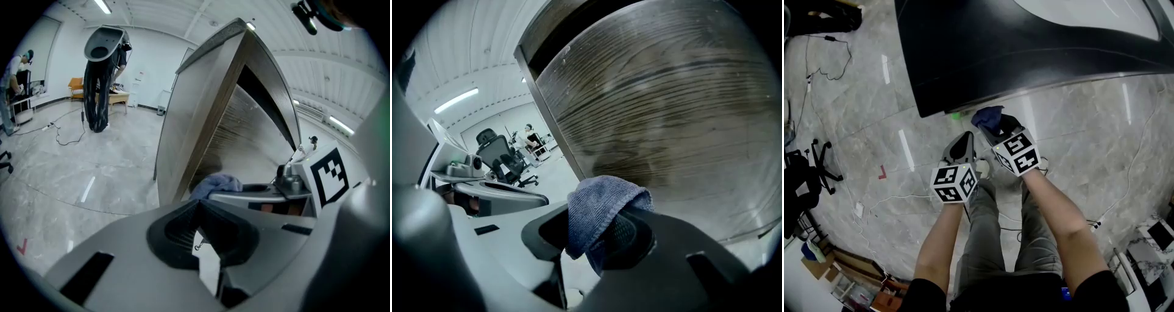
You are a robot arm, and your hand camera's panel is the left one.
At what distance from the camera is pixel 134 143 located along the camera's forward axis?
99.1 cm

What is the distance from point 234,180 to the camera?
14.0 cm

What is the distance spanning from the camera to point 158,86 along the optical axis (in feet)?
8.139

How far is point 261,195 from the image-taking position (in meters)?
0.092

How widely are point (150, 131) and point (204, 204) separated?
1.592 m

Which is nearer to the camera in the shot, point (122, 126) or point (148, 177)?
point (148, 177)

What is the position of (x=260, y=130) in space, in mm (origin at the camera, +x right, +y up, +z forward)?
(133, 53, 165)

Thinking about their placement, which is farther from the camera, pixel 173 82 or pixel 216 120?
pixel 173 82

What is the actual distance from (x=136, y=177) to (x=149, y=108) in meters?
3.030

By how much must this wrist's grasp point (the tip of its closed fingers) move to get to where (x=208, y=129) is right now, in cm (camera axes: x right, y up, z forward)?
(0.8, 8.9, 0.8)

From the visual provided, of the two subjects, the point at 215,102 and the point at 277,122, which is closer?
the point at 215,102

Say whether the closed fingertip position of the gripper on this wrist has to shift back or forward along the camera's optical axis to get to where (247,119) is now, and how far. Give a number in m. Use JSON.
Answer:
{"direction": "forward", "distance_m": 0.024}

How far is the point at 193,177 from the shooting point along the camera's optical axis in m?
0.164

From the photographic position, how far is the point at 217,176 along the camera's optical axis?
147mm

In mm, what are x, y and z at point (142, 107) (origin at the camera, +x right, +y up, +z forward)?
(-1887, 1710, 2755)

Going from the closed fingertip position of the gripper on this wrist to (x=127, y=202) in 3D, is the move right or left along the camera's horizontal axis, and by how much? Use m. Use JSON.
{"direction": "left", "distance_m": 0.446}

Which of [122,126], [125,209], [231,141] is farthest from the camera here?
[122,126]

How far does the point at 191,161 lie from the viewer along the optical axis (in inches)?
5.63

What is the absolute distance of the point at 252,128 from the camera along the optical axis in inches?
5.94

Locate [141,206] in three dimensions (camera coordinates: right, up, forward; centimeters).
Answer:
(-34.9, -32.2, 49.3)

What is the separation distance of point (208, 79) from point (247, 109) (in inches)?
2.92

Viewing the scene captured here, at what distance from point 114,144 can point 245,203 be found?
121.4 centimetres

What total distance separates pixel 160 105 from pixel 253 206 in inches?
127.68

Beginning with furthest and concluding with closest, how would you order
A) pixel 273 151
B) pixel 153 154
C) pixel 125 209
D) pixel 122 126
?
pixel 122 126 → pixel 153 154 → pixel 125 209 → pixel 273 151

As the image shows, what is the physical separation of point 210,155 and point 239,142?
60 millimetres

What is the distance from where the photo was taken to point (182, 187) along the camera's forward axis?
0.572ft

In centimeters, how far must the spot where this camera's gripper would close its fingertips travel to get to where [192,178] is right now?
5.9
